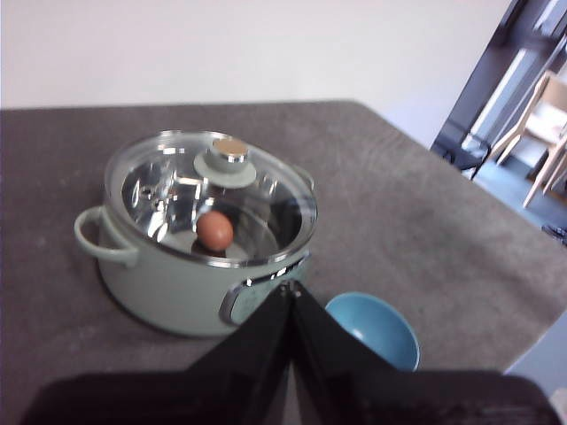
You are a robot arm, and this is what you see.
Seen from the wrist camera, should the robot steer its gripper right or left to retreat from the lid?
right
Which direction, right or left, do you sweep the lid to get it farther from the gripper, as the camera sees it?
left
